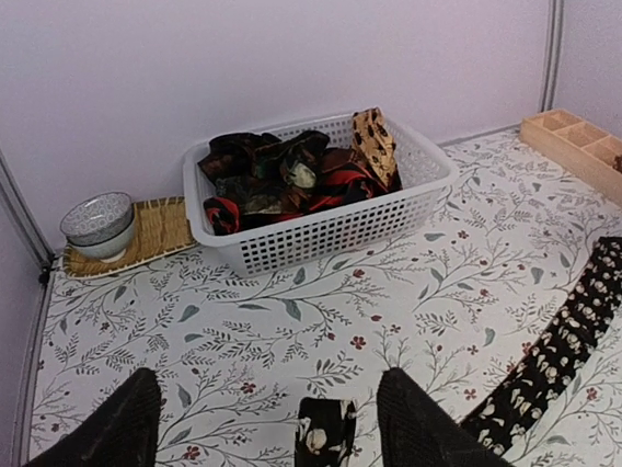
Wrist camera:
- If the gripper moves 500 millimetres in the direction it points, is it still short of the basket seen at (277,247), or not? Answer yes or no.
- No
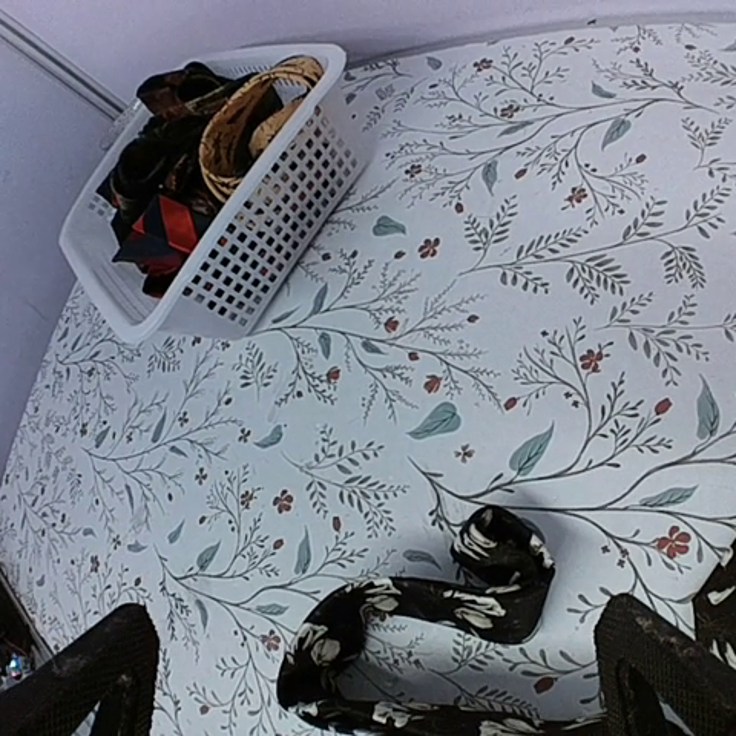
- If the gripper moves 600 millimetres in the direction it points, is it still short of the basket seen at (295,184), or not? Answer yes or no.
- No
